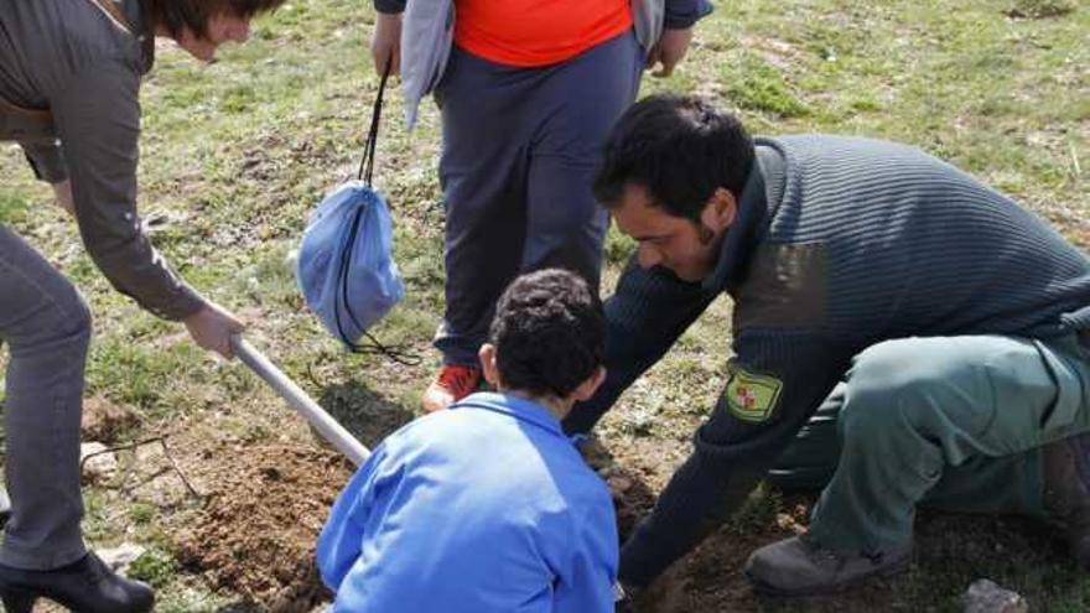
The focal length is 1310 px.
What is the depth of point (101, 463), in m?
3.768
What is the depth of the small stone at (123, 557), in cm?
341.8
